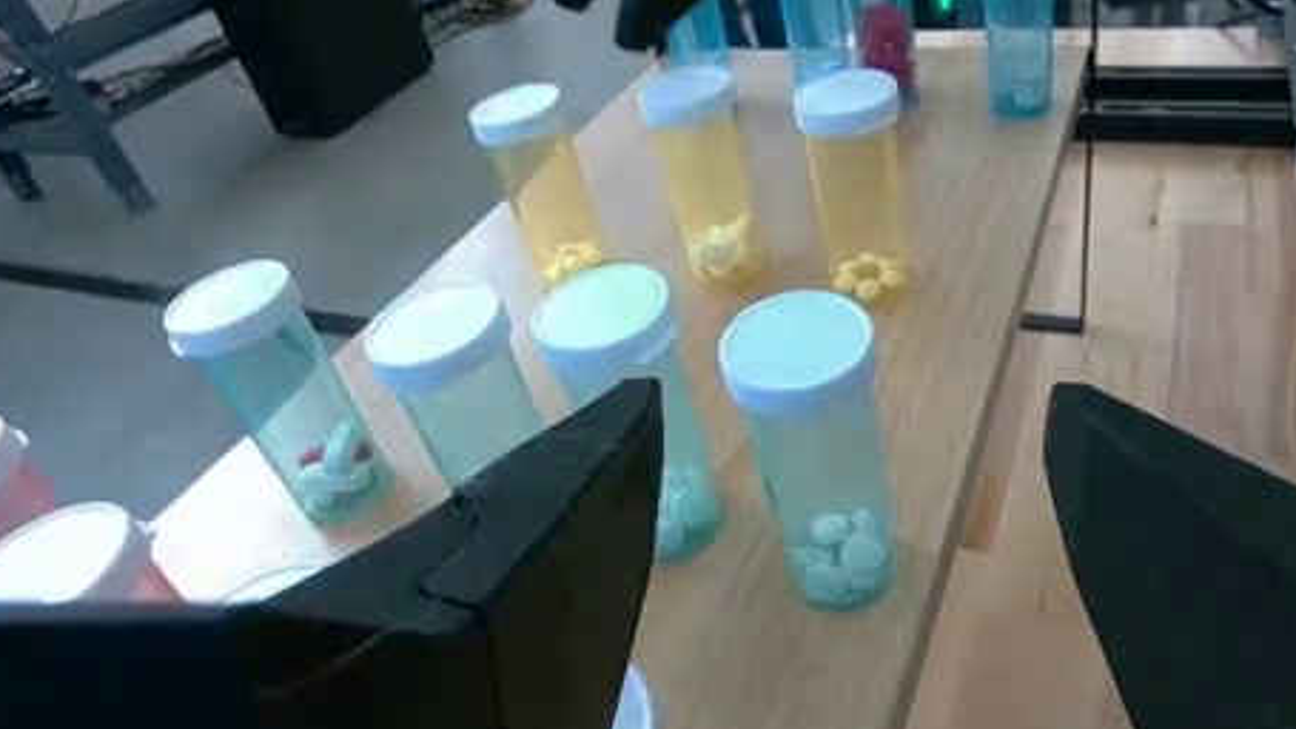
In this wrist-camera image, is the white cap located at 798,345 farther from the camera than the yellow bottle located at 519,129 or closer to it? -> closer
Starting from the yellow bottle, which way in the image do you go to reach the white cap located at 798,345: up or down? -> down
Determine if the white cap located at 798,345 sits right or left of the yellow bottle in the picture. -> right
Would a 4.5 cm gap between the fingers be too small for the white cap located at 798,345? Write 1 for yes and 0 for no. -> 0
